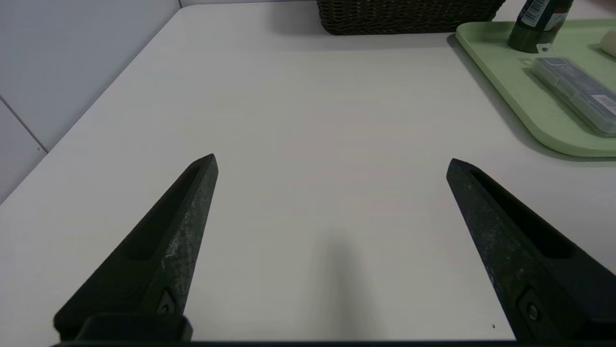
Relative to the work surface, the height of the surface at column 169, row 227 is 11.6 cm.
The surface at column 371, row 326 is 0.0 cm above the work surface.
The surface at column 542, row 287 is 11.1 cm above the work surface.
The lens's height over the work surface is 18.3 cm.
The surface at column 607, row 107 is 1.8 cm above the work surface.
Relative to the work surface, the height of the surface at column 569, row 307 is 11.6 cm.
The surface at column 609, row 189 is 0.0 cm above the work surface.
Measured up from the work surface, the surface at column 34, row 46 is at 7.3 cm.
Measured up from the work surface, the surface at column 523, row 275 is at 10.7 cm.
